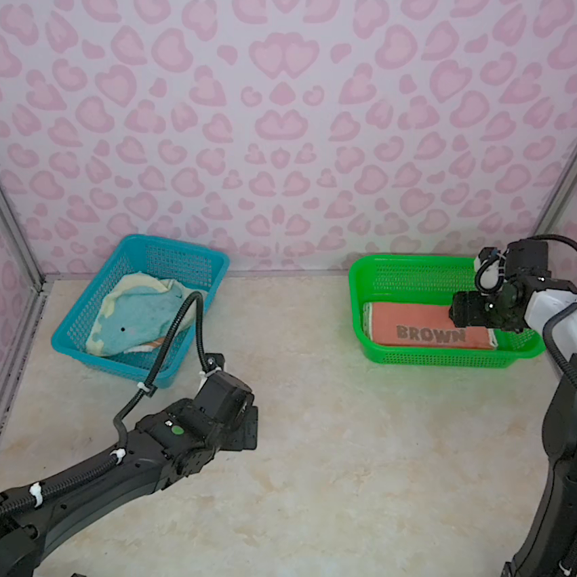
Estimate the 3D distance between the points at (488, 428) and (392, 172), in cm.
54.9
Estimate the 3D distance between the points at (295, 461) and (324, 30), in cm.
75.4
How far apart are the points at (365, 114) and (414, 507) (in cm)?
72.6
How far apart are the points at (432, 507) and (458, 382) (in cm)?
27.5
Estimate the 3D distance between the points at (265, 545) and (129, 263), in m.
0.679
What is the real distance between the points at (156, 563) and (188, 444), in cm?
34.9
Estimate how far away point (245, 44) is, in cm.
87.3
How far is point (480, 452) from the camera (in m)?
0.945
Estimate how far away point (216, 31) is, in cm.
86.0
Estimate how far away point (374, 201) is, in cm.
111.2
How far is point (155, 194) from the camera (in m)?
1.102
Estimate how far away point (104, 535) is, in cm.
84.9
